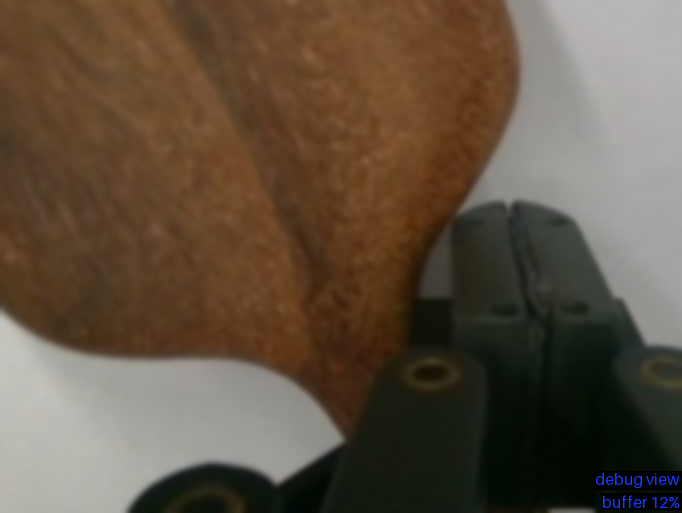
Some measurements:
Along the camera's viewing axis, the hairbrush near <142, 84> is 104 millimeters out.
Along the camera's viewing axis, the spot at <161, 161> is 105 millimeters out.
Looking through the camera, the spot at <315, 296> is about 103 millimeters away.
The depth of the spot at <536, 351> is 76 millimeters.
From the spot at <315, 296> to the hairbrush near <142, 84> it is 39 millimeters.
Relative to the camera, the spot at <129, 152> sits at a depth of 105 millimeters.
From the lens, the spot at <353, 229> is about 101 millimeters away.
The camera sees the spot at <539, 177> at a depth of 111 millimeters.
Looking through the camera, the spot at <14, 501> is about 132 millimeters away.
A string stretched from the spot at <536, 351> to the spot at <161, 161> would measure 60 millimeters.
